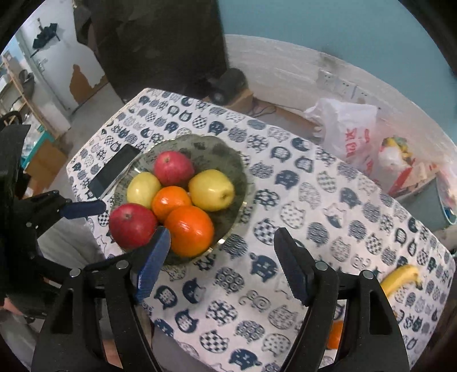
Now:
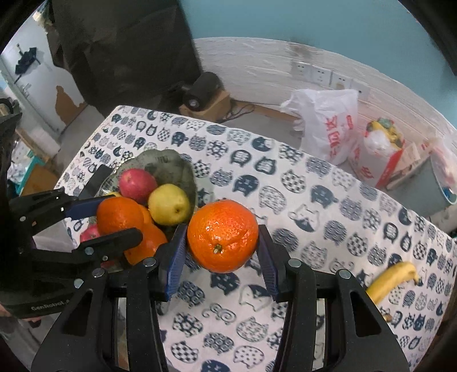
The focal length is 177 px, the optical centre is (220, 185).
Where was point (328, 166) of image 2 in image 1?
[355, 172]
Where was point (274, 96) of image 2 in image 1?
[298, 101]
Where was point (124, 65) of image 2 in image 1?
[156, 49]
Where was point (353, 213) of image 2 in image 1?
[373, 216]
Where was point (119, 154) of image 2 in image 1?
[147, 136]
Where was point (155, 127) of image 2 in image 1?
[189, 114]
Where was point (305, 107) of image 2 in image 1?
[328, 115]
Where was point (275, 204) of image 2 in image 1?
[312, 200]
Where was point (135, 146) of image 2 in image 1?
[166, 129]
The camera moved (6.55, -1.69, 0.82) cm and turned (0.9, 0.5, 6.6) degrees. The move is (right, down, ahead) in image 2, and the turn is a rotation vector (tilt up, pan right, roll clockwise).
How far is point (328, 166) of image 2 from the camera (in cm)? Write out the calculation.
Match in image 1: (355, 172)
Lens distortion: too large to triangulate
Depth ≈ 24.7 cm
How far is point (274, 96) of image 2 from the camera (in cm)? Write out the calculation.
Match in image 1: (298, 101)
Lens distortion: too large to triangulate
Depth ≈ 74.6 cm
